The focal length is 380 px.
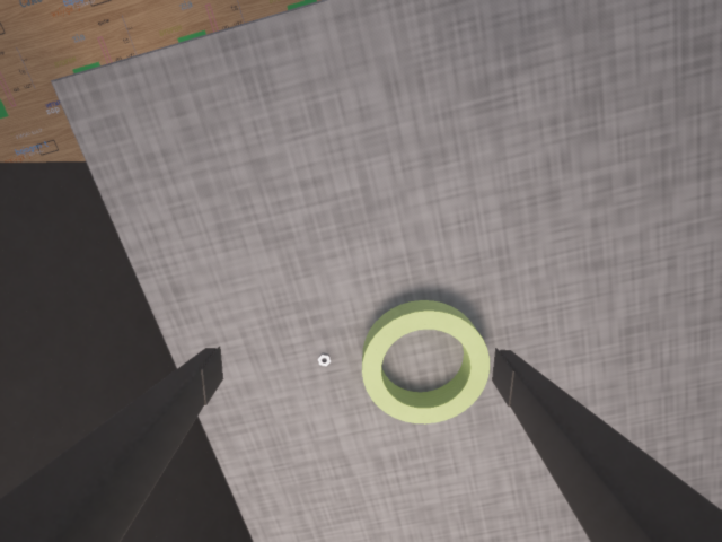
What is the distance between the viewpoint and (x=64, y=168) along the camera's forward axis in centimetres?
65.2

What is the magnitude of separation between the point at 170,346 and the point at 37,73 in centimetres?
125.6

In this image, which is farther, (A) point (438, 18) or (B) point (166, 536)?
(B) point (166, 536)

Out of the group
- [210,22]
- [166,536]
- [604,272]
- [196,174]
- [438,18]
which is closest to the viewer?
[438,18]

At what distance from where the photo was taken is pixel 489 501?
0.392 meters

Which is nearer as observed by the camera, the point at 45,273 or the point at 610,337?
the point at 610,337

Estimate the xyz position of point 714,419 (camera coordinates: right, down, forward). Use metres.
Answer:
(0.338, 0.142, 0.363)

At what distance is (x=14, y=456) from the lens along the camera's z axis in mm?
465

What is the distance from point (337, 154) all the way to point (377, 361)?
0.172 m

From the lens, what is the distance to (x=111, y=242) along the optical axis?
2.365 ft

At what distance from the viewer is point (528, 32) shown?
10.65 inches

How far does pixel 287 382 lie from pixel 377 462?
12.5 centimetres

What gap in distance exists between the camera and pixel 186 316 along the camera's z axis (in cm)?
33.4

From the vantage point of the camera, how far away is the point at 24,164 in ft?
1.890

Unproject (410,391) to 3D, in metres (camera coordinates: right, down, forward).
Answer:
(0.046, 0.112, 0.354)

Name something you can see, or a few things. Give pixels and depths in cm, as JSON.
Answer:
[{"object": "nut", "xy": [324, 361], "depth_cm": 34.4}]

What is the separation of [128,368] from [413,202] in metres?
0.644

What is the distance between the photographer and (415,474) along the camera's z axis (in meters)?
0.382
